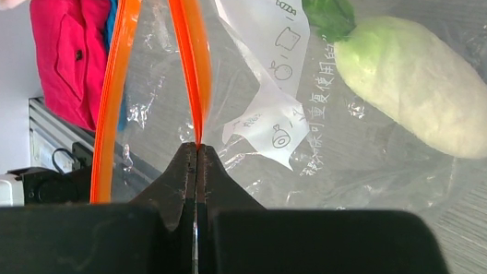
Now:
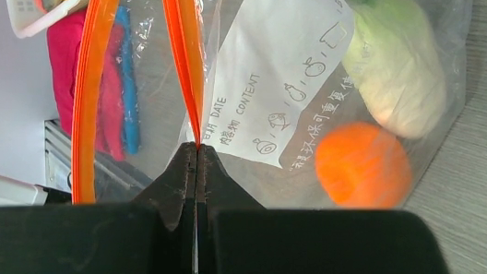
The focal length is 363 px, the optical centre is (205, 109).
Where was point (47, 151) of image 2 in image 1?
[31, 130]
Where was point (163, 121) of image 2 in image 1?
[151, 99]
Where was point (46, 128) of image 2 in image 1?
[30, 106]
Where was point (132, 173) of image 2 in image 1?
[120, 153]
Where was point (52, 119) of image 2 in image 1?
[36, 97]
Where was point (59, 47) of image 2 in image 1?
[43, 21]
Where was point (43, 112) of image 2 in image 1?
[27, 90]
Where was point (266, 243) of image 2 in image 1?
on the gripper
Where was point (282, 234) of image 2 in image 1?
on the gripper
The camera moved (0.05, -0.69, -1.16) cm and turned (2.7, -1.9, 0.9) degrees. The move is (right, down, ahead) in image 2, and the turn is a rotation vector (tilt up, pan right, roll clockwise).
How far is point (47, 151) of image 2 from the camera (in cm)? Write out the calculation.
Match in image 1: (31, 130)
Lens distortion: small
Corrected for the turn = (31, 130) rotated by (-2.7, 1.9, -0.9) degrees = (45, 149)
Parallax in x = 45 - 47 = -2 px, too small to triangulate
Estimated depth ≈ 84.8 cm
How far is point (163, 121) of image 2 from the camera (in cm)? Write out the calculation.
Match in image 1: (151, 99)
Lens distortion: small
Corrected for the turn = (151, 99) rotated by (-2.7, 1.9, -0.9) degrees = (163, 117)
Parallax in y = 117 - 121 = -4 px, too small to triangulate
Estimated depth ≈ 52.6 cm
